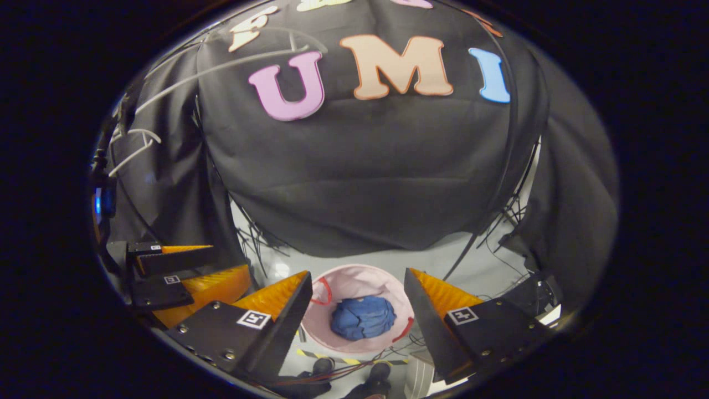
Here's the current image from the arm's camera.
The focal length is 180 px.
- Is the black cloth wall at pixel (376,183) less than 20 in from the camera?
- Nope.
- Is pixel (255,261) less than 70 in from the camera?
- Yep.
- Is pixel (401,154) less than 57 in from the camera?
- Yep.
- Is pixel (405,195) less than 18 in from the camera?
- Nope.
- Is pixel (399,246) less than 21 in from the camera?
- Nope.
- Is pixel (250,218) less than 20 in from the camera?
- Nope.
